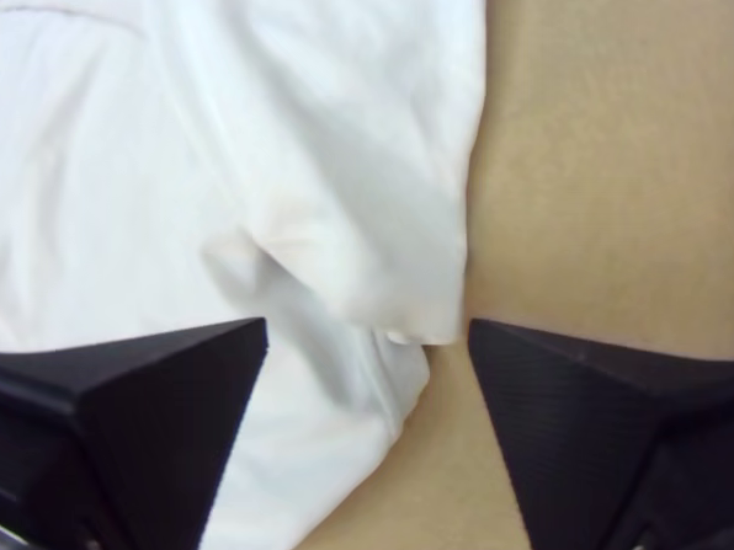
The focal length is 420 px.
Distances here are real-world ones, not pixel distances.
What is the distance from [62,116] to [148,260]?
128mm

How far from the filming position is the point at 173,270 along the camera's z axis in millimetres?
203

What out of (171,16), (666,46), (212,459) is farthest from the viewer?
(171,16)

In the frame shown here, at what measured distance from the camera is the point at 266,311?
0.642 ft

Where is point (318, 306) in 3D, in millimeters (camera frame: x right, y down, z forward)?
(-22, 15, 194)

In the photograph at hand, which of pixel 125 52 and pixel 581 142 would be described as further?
pixel 125 52

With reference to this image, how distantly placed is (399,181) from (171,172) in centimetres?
12.0

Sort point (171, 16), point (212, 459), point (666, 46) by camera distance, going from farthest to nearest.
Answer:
point (171, 16) → point (666, 46) → point (212, 459)

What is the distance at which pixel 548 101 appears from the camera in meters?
0.179

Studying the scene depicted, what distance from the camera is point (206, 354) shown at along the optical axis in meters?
0.082

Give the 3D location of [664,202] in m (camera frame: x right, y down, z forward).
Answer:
(0.150, -0.032, 0.173)

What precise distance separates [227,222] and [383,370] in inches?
4.05

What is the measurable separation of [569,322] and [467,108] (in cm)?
11.0

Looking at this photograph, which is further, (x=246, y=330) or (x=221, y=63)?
(x=221, y=63)

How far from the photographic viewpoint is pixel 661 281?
175 mm

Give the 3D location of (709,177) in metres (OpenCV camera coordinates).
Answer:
(0.186, -0.045, 0.169)

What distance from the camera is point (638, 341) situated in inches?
6.95

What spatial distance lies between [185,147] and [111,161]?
53 millimetres

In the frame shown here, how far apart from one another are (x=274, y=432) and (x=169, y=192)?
5.27 inches

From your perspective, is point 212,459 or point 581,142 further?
point 581,142

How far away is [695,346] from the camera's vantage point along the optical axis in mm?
172

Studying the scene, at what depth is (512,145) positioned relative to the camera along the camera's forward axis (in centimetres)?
18.2

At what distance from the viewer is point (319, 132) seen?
182mm
